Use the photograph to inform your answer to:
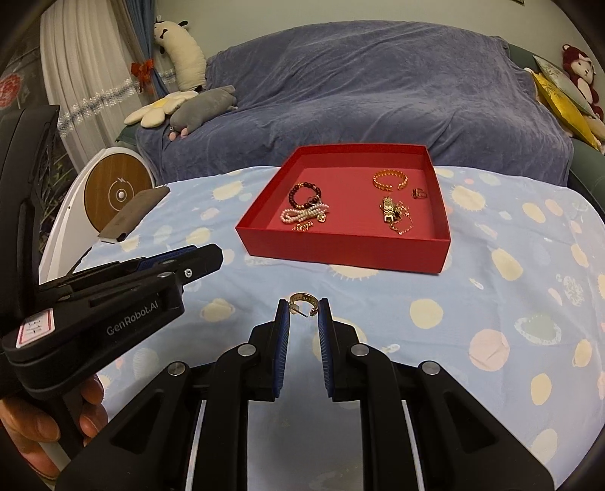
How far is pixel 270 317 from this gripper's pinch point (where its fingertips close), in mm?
114

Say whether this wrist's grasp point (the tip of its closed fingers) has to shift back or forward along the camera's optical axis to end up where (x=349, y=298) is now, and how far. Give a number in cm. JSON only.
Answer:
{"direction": "forward", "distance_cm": 10.0}

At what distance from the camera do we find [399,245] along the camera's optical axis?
0.690 ft

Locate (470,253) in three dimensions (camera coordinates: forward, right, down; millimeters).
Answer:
(227, 202, 10)

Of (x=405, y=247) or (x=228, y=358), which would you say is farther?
(x=405, y=247)

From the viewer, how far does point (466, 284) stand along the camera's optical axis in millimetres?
205

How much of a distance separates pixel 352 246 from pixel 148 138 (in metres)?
1.349

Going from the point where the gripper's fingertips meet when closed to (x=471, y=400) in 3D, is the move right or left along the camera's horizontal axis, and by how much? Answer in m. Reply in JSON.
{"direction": "right", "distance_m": 0.050}

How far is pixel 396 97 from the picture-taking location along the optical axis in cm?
78.9

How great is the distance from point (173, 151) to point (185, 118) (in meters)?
0.195

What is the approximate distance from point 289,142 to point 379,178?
1.928 feet

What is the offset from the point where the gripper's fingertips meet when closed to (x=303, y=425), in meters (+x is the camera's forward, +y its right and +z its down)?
(0.018, 0.000, 0.110)

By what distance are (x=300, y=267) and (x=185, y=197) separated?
364mm

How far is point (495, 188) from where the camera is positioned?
30.2 centimetres

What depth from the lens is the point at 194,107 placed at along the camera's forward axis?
1003mm

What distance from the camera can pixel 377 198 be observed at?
335 mm

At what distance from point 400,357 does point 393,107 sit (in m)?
0.854

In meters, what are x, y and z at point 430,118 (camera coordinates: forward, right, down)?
(0.653, 0.459, -0.454)

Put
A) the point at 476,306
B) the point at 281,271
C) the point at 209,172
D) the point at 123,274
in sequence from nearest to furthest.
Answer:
the point at 123,274 → the point at 476,306 → the point at 281,271 → the point at 209,172

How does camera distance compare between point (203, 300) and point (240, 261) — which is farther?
point (240, 261)

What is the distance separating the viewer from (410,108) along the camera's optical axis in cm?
69.1

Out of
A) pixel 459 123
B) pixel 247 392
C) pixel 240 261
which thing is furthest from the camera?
pixel 459 123

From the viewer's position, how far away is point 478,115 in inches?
23.47

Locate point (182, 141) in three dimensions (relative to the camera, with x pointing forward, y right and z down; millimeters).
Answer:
(1009, -626, -541)

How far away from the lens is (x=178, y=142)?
3.346 ft

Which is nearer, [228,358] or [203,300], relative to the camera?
[228,358]

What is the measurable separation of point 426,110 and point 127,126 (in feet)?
5.195
